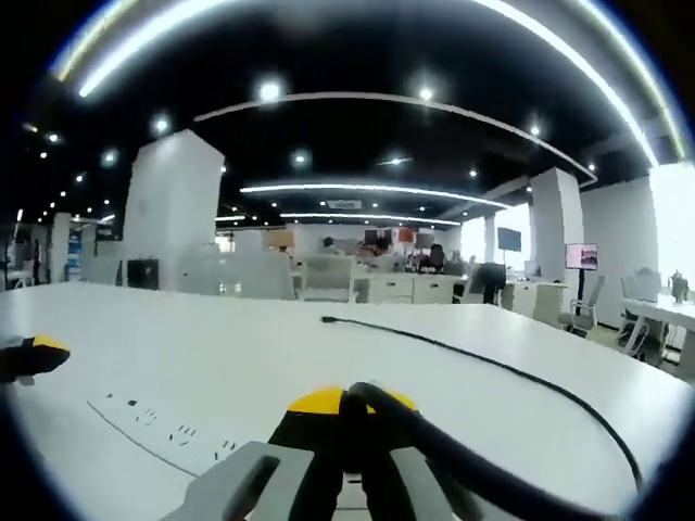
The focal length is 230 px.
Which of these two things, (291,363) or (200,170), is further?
(200,170)

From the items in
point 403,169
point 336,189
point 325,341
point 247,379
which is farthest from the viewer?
point 336,189

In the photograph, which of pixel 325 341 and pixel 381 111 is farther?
pixel 381 111

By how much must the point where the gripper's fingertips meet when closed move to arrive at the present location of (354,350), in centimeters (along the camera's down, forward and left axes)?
(5.9, 21.2, 0.5)

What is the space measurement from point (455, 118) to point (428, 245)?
9.852 ft

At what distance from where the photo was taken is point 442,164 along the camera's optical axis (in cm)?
371.8

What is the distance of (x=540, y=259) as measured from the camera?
9.520ft

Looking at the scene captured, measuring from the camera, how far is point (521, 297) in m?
2.048

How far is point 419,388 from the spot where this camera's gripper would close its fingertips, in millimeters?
138

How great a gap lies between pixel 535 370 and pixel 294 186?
4.958 metres

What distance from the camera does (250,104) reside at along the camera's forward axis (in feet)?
6.071

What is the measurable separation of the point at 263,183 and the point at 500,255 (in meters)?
6.066

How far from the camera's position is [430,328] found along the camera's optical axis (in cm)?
46.0

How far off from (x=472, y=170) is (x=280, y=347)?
471.7 cm

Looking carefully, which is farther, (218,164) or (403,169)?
(403,169)

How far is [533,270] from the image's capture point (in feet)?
8.343

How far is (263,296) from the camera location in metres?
0.942

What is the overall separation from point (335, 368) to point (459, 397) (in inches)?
6.11

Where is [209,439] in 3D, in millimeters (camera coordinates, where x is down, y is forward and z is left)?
(125, 116, 107)

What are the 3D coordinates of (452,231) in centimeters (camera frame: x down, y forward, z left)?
(-113.4, 552.4, -265.5)

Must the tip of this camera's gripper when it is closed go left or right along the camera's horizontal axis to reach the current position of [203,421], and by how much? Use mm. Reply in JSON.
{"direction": "left", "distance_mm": 135}

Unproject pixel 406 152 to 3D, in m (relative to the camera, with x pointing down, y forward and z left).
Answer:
(-2.121, 3.489, -0.969)

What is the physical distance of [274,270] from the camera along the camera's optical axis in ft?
3.217

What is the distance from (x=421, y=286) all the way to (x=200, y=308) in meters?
1.859

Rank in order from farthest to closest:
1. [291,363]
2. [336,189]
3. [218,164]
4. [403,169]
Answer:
[336,189] → [403,169] → [218,164] → [291,363]

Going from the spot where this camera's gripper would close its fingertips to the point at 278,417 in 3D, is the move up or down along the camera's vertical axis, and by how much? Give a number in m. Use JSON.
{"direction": "down", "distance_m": 0.069}

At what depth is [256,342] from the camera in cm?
34.0
